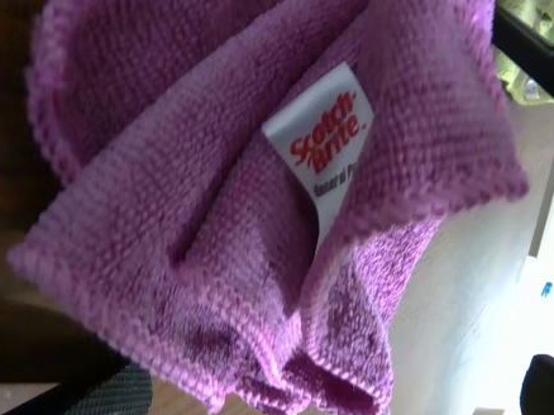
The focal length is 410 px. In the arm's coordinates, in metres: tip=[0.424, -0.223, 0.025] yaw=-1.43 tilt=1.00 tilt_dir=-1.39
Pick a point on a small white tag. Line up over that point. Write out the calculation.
Small white tag: pixel (318, 130)
Where the gripper would land: (216, 319)
Error right in the picture ≈ 0.009 m
Error up in the picture ≈ 0.053 m
Picture right, in the arm's axes = (cos(yaw), sin(yaw)) = (cos(-1.43), sin(-1.43)) = (0.140, -0.990)
Picture up, in the arm's axes = (-sin(yaw), cos(yaw)) = (0.990, 0.140)
Move = error right × picture right + error up × picture up = 0.009 × (0.140, -0.990) + 0.053 × (0.990, 0.140) = (0.054, -0.001) m
Goal = tip + move = (0.424, -0.223) + (0.054, -0.001) = (0.478, -0.224) m
Length of the move = √(0.054² + (-0.001)²) = 0.054 m
Lined up before the move (within 0.02 m)? 0.054 ≥ 0.02, so no
